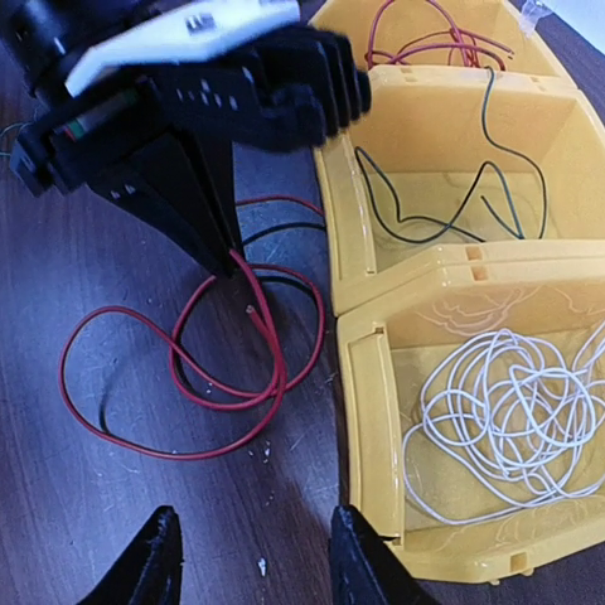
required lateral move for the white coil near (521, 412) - Right.
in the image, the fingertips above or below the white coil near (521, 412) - Below.
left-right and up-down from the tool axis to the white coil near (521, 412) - 14.5 cm right / 4.6 cm down.
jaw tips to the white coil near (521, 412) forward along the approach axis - 9.0 cm.
